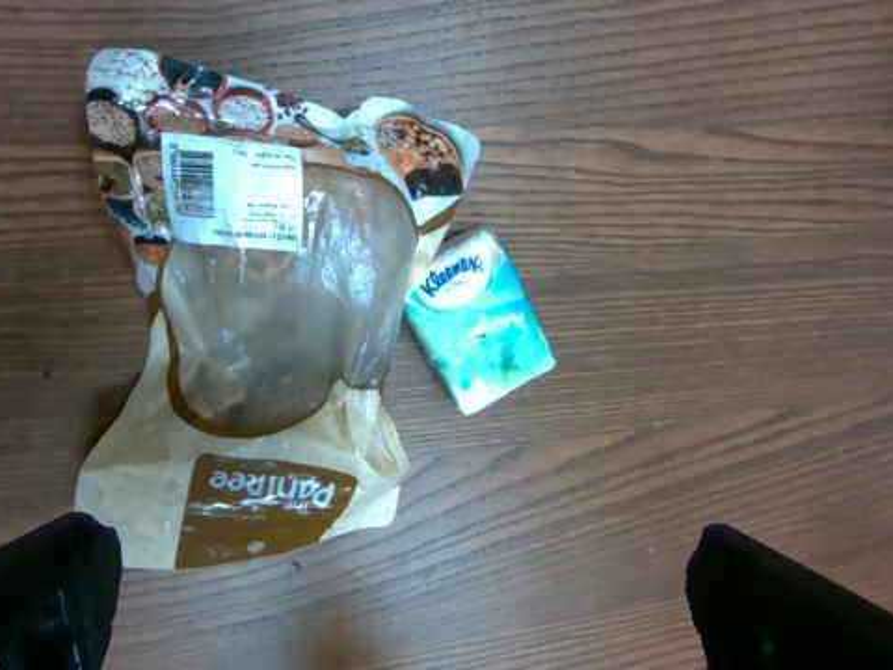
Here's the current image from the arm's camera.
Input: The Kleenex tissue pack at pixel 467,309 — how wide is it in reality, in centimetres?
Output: To fit around the Kleenex tissue pack at pixel 467,309, the fingers should spread 5.2 centimetres.
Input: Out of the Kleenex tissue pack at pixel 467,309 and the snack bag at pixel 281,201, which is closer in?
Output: From the camera's viewpoint, the closer of the Kleenex tissue pack at pixel 467,309 and the snack bag at pixel 281,201 is the snack bag.
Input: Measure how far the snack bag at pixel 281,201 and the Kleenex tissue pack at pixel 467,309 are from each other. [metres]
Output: The 3D distance between the snack bag at pixel 281,201 and the Kleenex tissue pack at pixel 467,309 comes to 0.098 metres.
